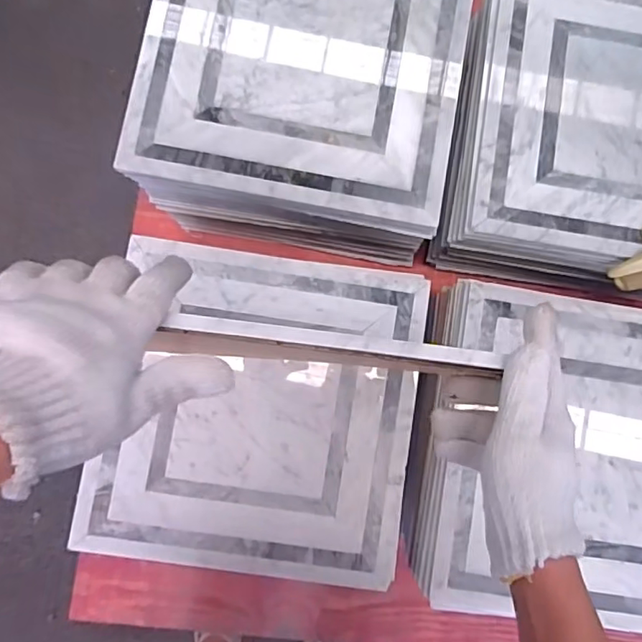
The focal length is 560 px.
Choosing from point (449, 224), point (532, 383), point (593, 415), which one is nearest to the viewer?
point (532, 383)

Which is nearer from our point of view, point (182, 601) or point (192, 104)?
point (192, 104)

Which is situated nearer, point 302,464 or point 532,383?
point 532,383

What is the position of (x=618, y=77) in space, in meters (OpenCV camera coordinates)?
(0.415, -0.340, 0.729)

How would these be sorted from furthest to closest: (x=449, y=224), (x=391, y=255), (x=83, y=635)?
(x=83, y=635) → (x=391, y=255) → (x=449, y=224)

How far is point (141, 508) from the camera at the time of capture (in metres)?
0.727

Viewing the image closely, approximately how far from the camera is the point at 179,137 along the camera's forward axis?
0.692 metres

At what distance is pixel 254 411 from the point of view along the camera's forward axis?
0.730m

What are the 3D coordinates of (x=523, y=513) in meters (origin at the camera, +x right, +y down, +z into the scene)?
(0.110, 0.103, 0.295)

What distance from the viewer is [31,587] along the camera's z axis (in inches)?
42.34

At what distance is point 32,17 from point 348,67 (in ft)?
2.642

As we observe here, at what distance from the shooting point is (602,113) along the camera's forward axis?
72.0cm

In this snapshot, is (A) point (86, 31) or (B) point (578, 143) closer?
(B) point (578, 143)

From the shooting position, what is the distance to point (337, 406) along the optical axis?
727mm

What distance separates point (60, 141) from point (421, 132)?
0.791 m

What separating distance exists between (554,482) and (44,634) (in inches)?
43.10

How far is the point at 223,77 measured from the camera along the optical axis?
701mm

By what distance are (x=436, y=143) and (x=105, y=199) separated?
2.378ft

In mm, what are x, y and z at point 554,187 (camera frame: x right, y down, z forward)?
(314, -179, 717)

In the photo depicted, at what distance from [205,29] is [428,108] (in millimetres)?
299

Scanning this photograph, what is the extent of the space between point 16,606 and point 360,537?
2.396ft

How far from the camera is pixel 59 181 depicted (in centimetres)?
114.5

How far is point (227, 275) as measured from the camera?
747 mm
